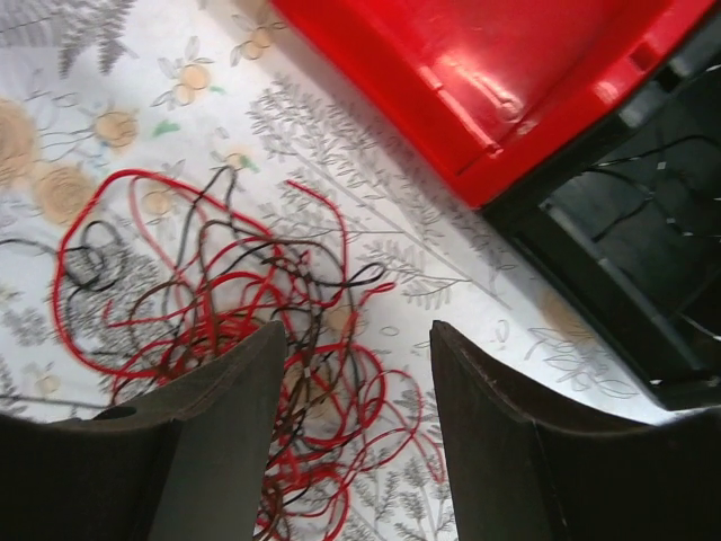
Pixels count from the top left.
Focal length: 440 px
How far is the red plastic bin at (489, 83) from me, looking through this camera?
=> 20.5 cm
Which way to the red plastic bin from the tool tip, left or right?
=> right
